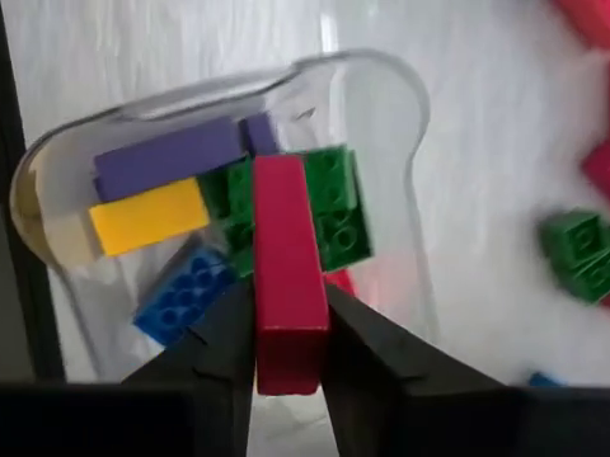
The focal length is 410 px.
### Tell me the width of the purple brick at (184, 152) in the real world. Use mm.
25 mm.

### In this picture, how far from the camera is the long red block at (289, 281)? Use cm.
8.9 cm.

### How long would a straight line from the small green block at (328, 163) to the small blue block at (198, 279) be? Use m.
0.108 m.

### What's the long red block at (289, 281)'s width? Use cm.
1.4 cm.

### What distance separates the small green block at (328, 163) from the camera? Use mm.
211 mm.

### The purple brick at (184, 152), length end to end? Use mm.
78 mm.

